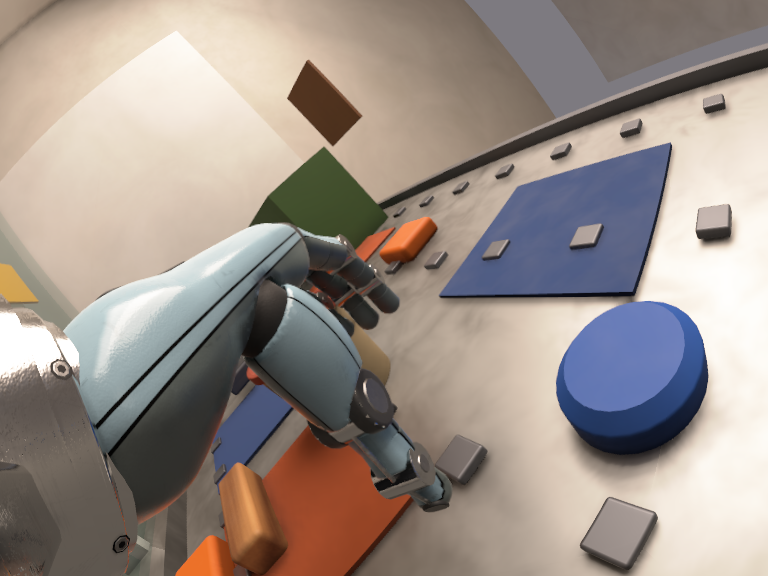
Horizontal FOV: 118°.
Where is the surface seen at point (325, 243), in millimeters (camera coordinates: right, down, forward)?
(-28, -22, 178)

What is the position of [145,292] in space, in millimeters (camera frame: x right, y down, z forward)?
(-49, 1, 67)

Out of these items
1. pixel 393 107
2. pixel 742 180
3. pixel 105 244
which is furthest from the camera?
pixel 393 107

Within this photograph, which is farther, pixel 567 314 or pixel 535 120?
pixel 535 120

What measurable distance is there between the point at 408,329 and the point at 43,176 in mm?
1246

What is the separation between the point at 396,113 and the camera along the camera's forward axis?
1.893 metres

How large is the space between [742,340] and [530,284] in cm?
16.4

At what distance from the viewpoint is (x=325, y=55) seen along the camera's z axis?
1706 millimetres

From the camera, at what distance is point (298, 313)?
0.106 metres

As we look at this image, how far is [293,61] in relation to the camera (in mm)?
1627

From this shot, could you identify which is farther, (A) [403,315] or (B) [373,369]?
(A) [403,315]

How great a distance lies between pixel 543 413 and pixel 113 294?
195 mm

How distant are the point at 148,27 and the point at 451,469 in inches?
84.15

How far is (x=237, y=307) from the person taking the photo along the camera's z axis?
0.088 meters

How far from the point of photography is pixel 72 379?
4.3cm

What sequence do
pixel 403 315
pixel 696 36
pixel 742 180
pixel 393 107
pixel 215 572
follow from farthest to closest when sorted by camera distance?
pixel 696 36
pixel 393 107
pixel 403 315
pixel 215 572
pixel 742 180

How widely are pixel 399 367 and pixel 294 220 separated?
495 millimetres

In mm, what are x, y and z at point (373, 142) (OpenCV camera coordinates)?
(-54, -750, 1824)

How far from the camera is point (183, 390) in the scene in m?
0.059

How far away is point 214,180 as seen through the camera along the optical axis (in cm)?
106.9

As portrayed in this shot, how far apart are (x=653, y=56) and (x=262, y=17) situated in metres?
3.871

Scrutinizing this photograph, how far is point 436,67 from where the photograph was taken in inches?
80.26
